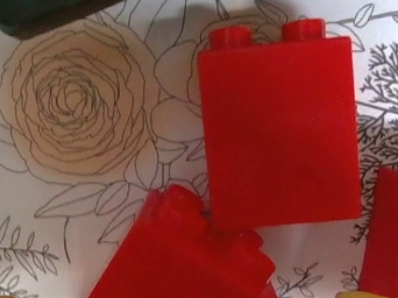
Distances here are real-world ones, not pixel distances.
How much is the distance from point <115, 209> to point <274, 159>?
4.2 centimeters

Quick one: depth of point <115, 209>?
11.3 centimeters

From this vantage point, how far off is point <31, 240>?
11.3 centimeters

Quick one: depth of point <238, 109>?
9.5 centimeters

From the camera, how far is point <277, 8>?
10.8 centimeters

